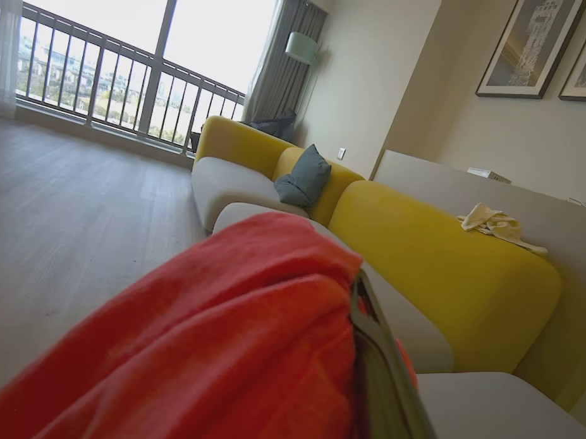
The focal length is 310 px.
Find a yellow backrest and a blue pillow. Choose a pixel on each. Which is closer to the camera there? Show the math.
Yellow backrest: at (480, 285), depth ~ 88.0 cm
Blue pillow: at (300, 185), depth ~ 179.4 cm
Depths: 88.0 < 179.4
Closer: yellow backrest
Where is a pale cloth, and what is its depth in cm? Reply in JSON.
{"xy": [485, 220], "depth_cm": 100.2}
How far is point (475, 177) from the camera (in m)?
1.293
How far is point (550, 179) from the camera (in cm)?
132.4
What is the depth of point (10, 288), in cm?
90.3
